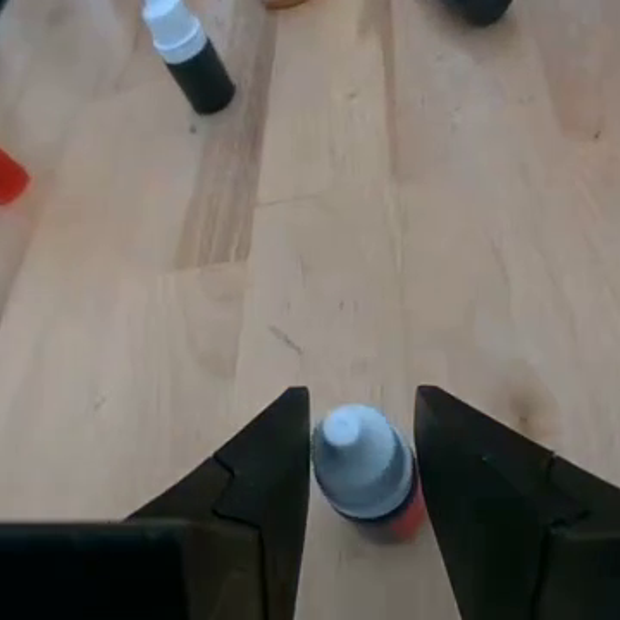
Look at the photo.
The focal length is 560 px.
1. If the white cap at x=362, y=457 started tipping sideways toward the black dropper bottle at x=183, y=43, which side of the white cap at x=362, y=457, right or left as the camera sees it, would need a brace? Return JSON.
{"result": "left"}
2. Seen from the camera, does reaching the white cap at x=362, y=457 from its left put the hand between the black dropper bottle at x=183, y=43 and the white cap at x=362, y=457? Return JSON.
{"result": "yes"}
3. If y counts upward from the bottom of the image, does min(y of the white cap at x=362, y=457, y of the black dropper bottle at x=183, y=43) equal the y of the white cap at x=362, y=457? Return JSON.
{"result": "yes"}
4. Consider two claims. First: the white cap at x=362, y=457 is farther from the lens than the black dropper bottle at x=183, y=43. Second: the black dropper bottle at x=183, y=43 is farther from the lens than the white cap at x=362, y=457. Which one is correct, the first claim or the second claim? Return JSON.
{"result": "the second claim"}
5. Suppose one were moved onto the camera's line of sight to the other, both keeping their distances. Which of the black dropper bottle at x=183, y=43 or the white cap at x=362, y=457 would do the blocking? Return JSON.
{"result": "the white cap"}
